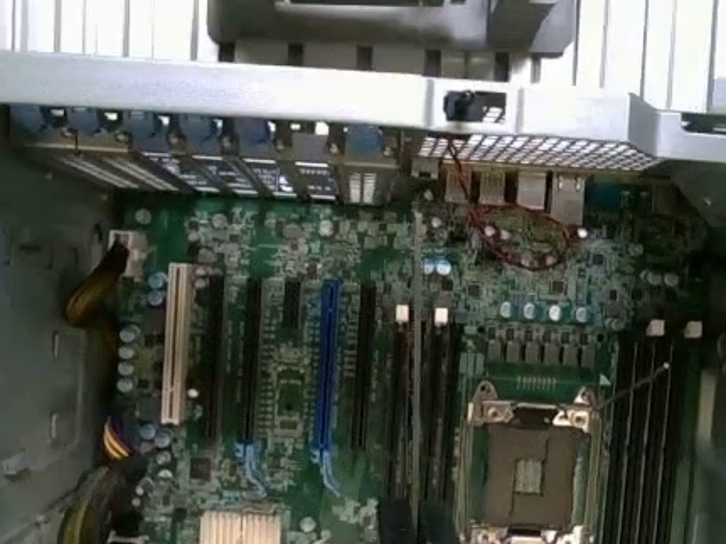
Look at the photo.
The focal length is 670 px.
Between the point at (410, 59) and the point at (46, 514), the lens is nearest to the point at (46, 514).
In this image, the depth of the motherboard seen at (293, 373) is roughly 0.36 m.
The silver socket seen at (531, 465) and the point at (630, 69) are 0.23 m apart.
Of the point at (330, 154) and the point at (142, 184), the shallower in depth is the point at (330, 154).
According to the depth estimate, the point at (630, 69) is 0.39 m from the camera.
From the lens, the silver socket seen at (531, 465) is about 0.36 m away.
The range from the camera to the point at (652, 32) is 0.39 m.
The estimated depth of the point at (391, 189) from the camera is 0.33 m.
